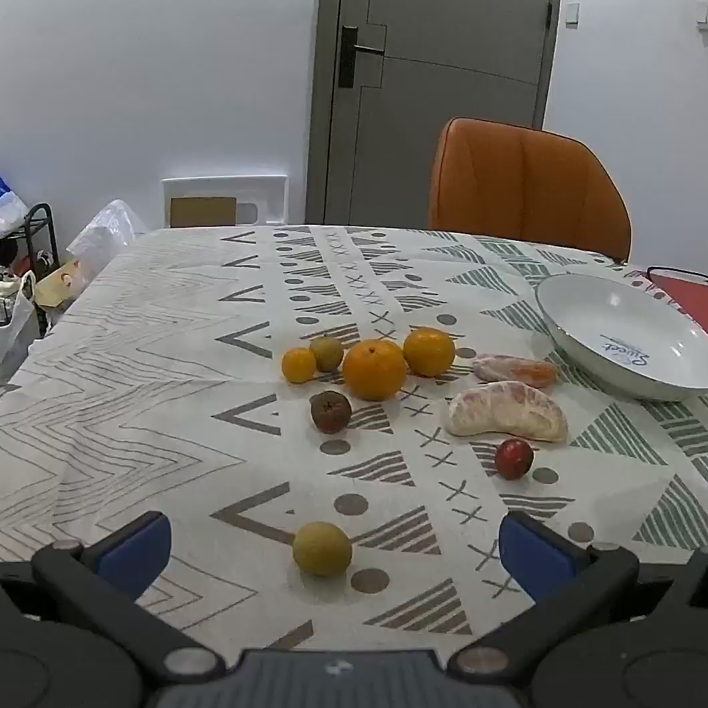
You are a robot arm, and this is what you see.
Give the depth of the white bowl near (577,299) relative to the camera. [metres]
I'd estimate 0.462 metres.
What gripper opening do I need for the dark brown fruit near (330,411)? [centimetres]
I'd estimate 2.5 centimetres.
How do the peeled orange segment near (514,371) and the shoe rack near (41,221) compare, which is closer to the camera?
The peeled orange segment is nearer.
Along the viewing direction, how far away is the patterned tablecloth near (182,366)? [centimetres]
Approximately 35.1 centimetres.
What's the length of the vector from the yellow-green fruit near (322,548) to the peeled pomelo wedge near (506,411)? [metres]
Roughly 0.168 metres in a straight line.
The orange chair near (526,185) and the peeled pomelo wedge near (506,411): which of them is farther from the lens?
That would be the orange chair.
